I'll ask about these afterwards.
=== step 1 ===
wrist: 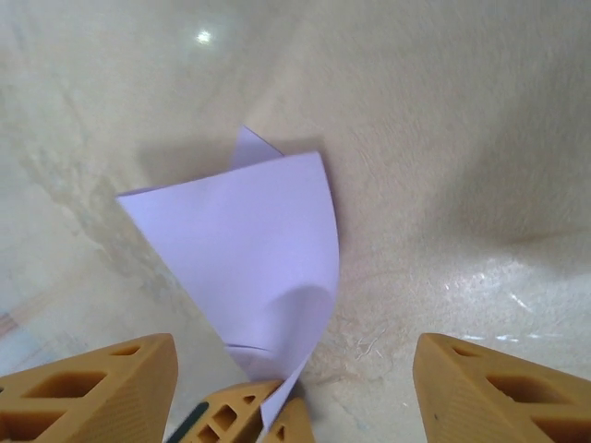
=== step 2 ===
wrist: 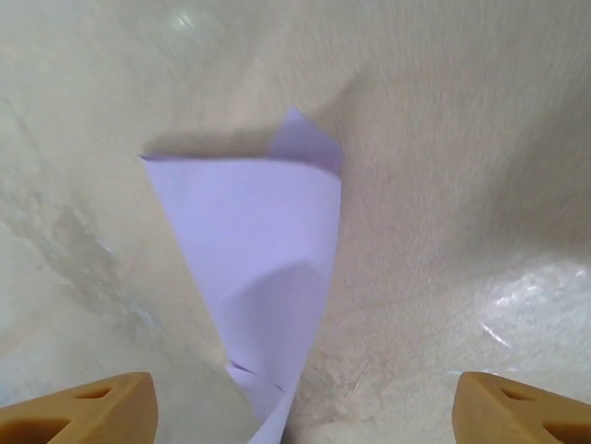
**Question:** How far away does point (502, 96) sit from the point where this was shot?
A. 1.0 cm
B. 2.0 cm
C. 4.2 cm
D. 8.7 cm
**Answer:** D. 8.7 cm

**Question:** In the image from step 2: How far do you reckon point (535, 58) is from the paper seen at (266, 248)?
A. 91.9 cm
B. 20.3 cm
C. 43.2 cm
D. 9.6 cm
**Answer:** D. 9.6 cm

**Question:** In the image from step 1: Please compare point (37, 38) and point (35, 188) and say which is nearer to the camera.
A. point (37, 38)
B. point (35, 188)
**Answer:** A. point (37, 38)

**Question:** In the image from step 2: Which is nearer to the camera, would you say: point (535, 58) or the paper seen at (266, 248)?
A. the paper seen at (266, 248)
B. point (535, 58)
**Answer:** B. point (535, 58)

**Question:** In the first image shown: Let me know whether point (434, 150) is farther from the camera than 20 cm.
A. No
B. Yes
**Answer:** A. No

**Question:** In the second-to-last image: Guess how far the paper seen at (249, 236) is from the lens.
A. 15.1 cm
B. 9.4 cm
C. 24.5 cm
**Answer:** A. 15.1 cm

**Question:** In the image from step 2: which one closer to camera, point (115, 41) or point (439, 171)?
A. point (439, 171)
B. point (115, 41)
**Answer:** A. point (439, 171)

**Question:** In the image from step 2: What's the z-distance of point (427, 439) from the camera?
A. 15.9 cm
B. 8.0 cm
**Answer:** A. 15.9 cm

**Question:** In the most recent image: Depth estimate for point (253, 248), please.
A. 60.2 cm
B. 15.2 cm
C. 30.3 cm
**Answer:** B. 15.2 cm

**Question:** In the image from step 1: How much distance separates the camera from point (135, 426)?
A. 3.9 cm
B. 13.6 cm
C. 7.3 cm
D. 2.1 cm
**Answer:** C. 7.3 cm

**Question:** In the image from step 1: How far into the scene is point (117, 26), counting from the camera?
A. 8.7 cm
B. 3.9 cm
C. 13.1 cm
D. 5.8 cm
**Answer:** C. 13.1 cm

